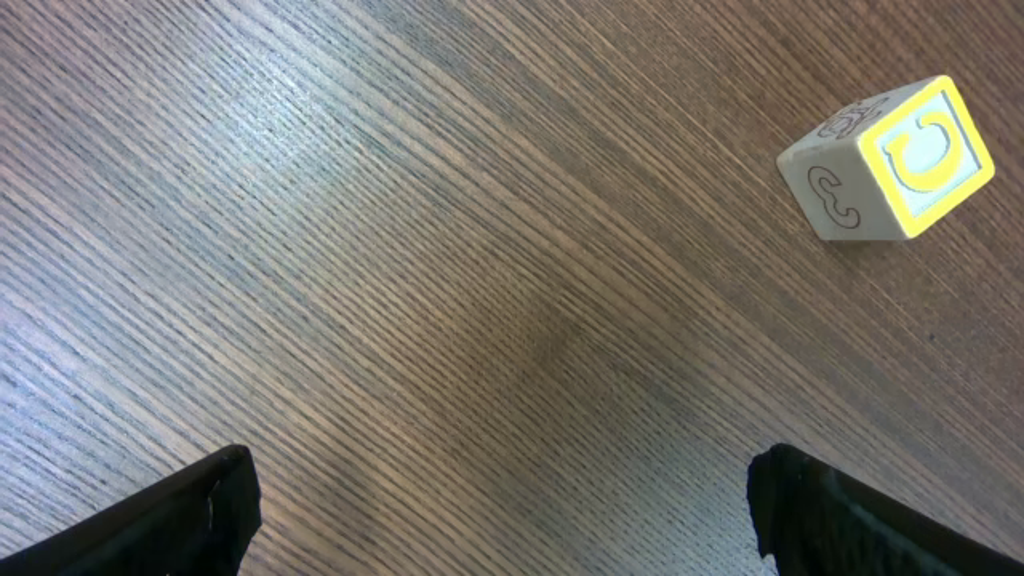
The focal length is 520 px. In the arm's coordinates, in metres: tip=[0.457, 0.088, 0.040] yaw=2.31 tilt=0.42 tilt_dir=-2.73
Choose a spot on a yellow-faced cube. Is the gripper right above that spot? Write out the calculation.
Yellow-faced cube: pixel (888, 157)
Where the gripper would land: (484, 398)
Error right in the picture ≈ 0.095 m
Error up in the picture ≈ 0.065 m
Picture right, in the arm's axes = (cos(yaw), sin(yaw)) = (cos(2.31), sin(2.31)) = (-0.674, 0.739)
Picture up, in the arm's axes = (-sin(yaw), cos(yaw)) = (-0.739, -0.674)
Move = error right * picture right + error up * picture up = 0.095 * (-0.674, 0.739) + 0.065 * (-0.739, -0.674) = (-0.112, 0.026) m
Goal = tip + move = (0.457, 0.088) + (-0.112, 0.026) = (0.345, 0.114) m
Length of the move = sqrt((-0.112)^2 + 0.026^2) = 0.115 m
Lined up (within 0.02 m)? 0.115 >= 0.02, so no
